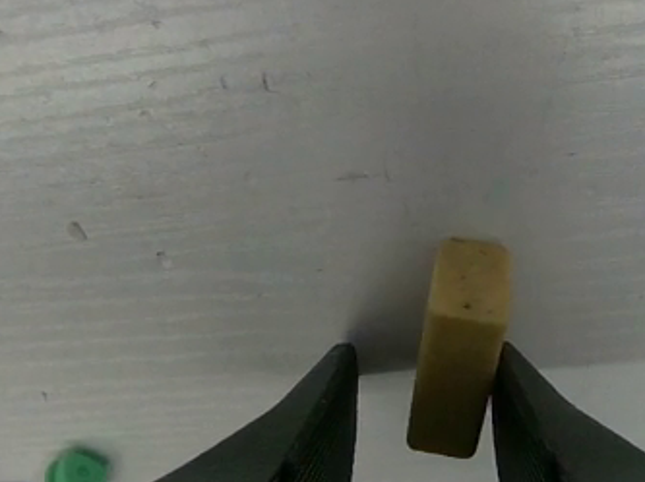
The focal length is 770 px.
- What would a ruler say the eraser at pixel (463, 328) is, lengthwise? Write numbers in words.
- four centimetres
- How far back from the lens is the eraser at pixel (463, 328)? Write numbers in words.
- twelve centimetres
